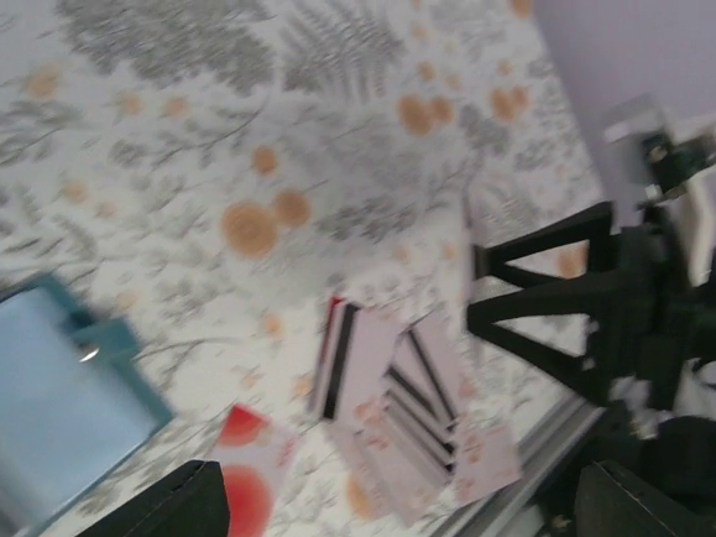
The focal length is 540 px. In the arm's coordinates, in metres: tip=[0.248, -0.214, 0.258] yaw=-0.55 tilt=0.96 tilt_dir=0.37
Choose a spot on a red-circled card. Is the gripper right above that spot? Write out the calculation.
Red-circled card: pixel (255, 446)
Spot straight below the gripper: (102, 464)
Gap right in the picture: about 0.090 m
Gap up in the picture: about 0.010 m
Picture right, in the arm's axes = (cos(yaw), sin(yaw)) = (cos(-0.55), sin(-0.55)) = (0.853, -0.523)
Picture up, in the arm's axes = (-sin(yaw), cos(yaw)) = (0.523, 0.853)
Move = gap right * picture right + gap up * picture up = 0.090 * (0.853, -0.523) + 0.010 * (0.523, 0.853) = (0.082, -0.039) m
Goal = tip + move = (0.248, -0.214) + (0.082, -0.039) = (0.330, -0.253) m
Length of the move = sqrt(0.082^2 + (-0.039)^2) = 0.091 m
Lined up (within 0.02 m)? 0.091 >= 0.02, so no
